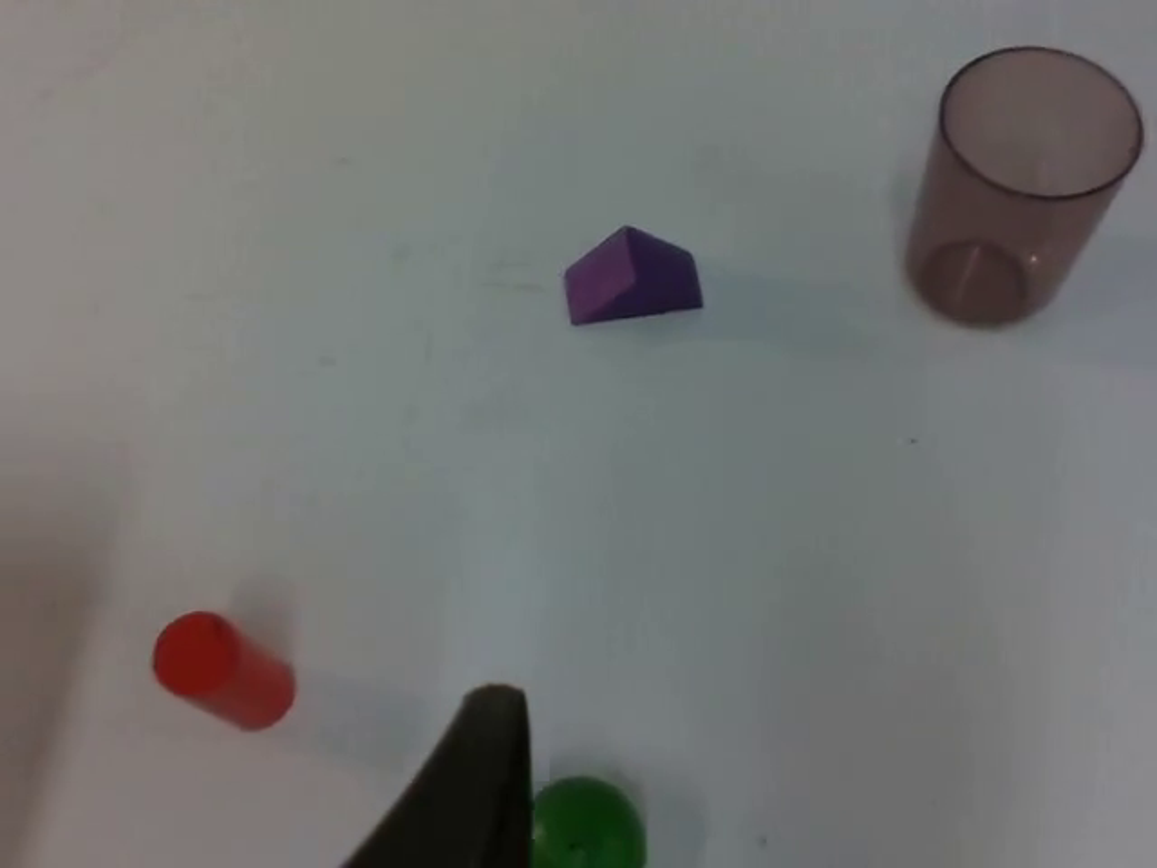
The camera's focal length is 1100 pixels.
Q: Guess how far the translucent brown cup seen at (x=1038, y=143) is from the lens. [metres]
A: 0.426 metres
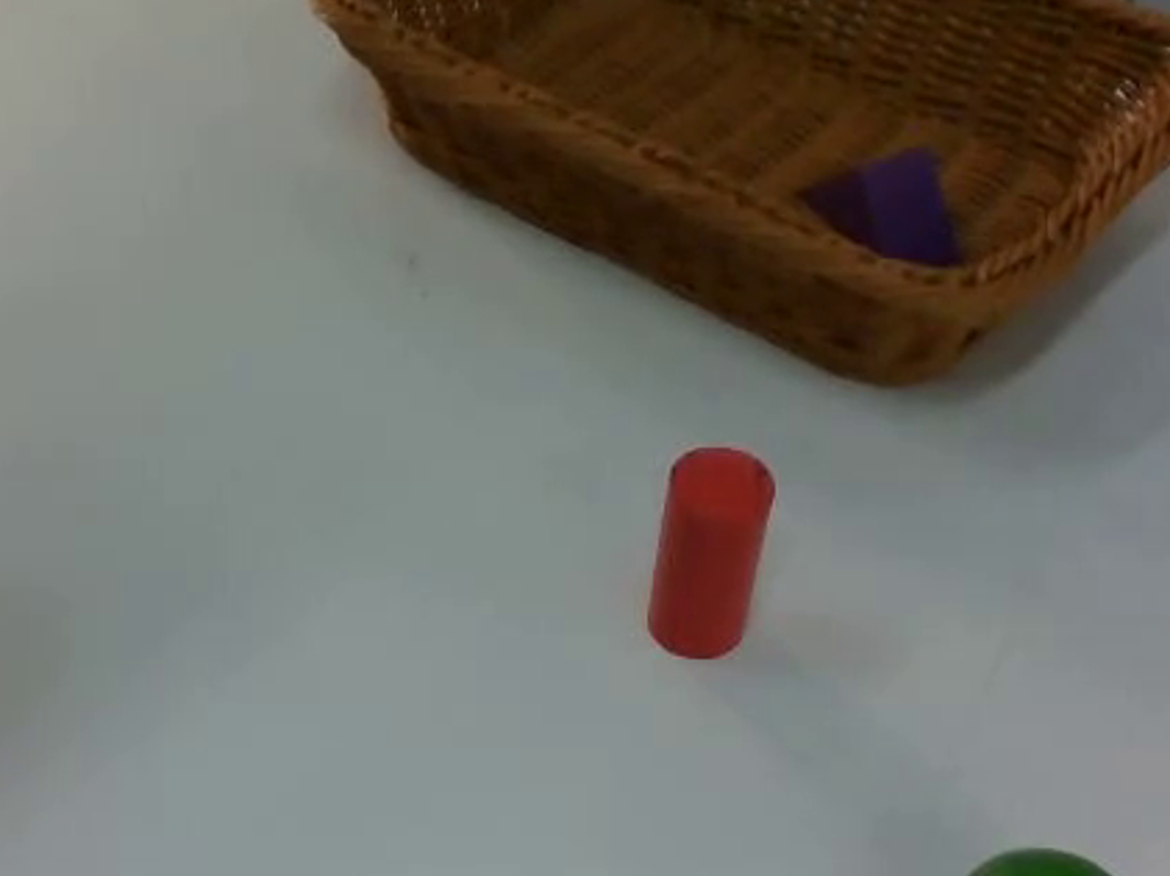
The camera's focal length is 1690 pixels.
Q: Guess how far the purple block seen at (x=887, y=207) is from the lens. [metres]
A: 0.601 metres
